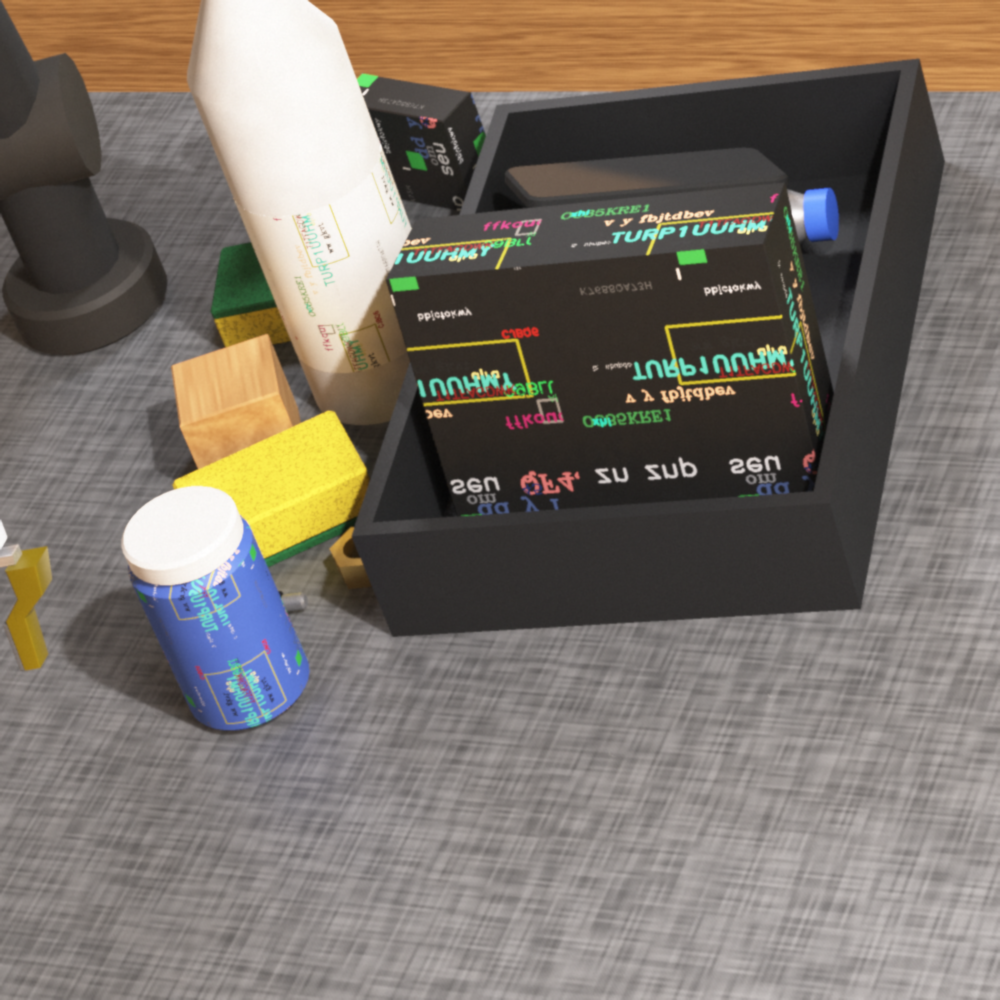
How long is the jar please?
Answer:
0.13 meters
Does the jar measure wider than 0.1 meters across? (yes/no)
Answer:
no
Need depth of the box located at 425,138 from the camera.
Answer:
2.22 meters
